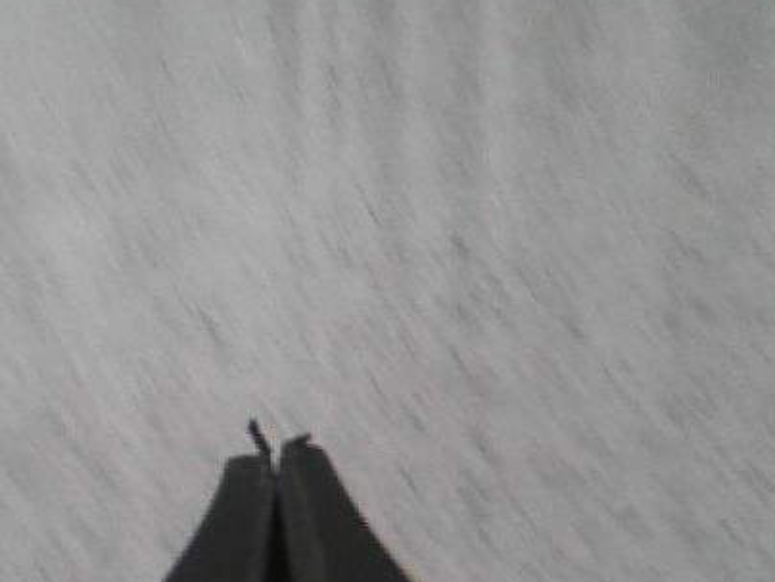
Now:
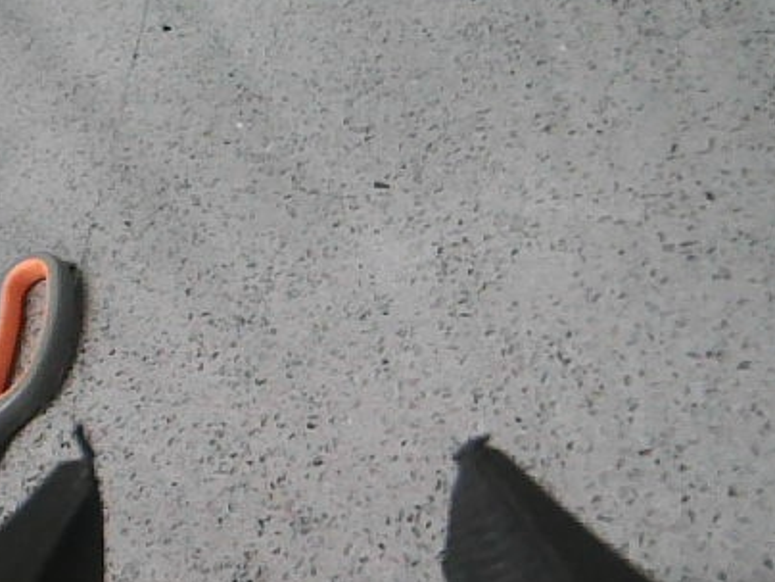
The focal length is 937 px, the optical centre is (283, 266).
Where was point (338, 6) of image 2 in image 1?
[88, 33]
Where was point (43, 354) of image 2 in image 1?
out of view
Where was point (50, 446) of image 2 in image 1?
out of view
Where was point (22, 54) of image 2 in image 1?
out of view
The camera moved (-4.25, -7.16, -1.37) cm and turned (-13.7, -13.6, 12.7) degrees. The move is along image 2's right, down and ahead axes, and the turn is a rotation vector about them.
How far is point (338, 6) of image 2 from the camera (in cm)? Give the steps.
Same point in image 1: (88, 33)
Lens distortion: small
Without the rotation = (88, 33) rotated by (13.7, 13.6, -12.7) degrees = (230, -185)
Shift in y = -185 - 6 = -191 px
Pixels from centre = -185 - 266 = -451 px
Depth = (focal length * move down - pixels from centre * move ahead) / shift = (937 * (-7.16) - (-451) * (-1.37)) / (-191) = (-6708.92 - 617.87) / (-191) = -7326.79 / (-191) = 38.4 cm
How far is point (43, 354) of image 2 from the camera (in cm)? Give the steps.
Same point in image 1: out of view, so can't triangulate
Estimated depth: about 31.9 cm
